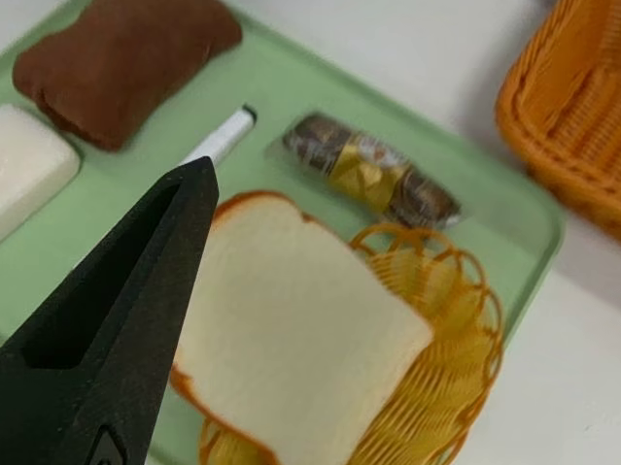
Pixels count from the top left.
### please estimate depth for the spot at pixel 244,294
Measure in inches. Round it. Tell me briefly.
12 in from the camera.

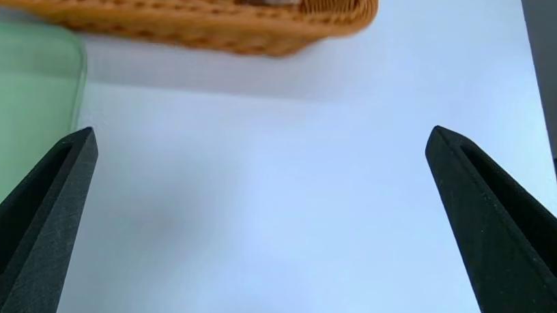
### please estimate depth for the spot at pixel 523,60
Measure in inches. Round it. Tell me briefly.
18 in from the camera.

